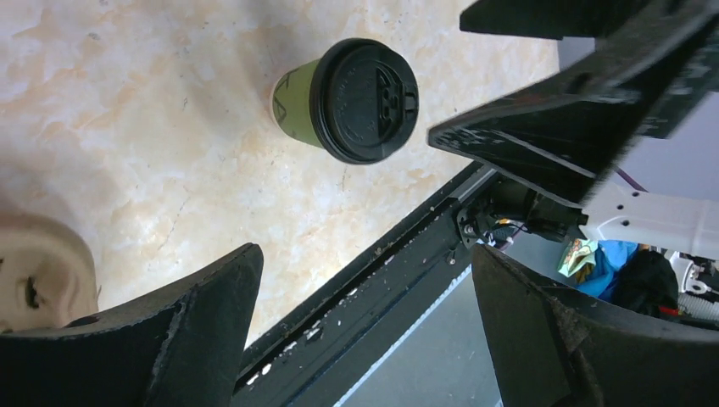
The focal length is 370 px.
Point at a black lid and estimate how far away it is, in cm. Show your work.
Location: (368, 101)
Edge pixels: (365, 40), (369, 163)
Apparent size = sqrt((369 - 365)^2 + (163 - 40)^2) = 123 px
Actual size: about 8.5 cm
Depth = focal length * actual size / apparent size = 370 * 8.5 / 123 = 25.6 cm
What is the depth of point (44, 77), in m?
0.24
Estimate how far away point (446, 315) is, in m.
0.56
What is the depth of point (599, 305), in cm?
8.4
